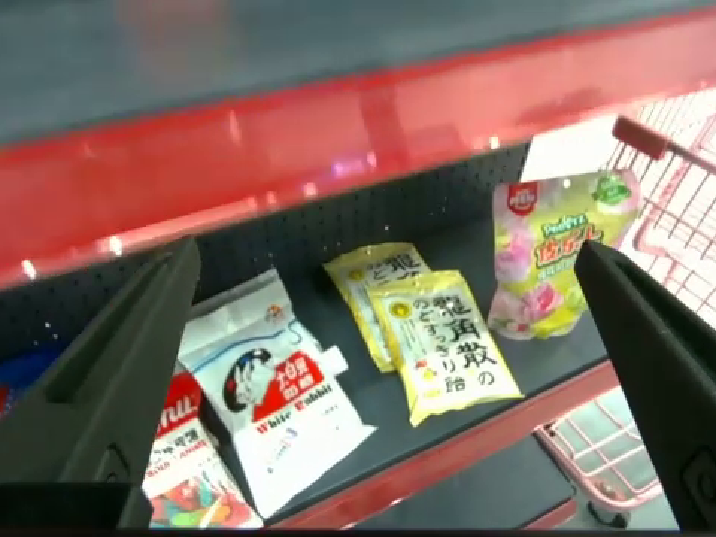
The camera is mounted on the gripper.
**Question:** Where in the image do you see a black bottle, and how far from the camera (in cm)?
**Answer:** not in view

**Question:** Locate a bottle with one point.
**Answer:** can't see any bottle

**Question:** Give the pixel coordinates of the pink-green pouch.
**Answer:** [549, 254]

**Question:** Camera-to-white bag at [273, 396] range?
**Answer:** about 50.9 cm

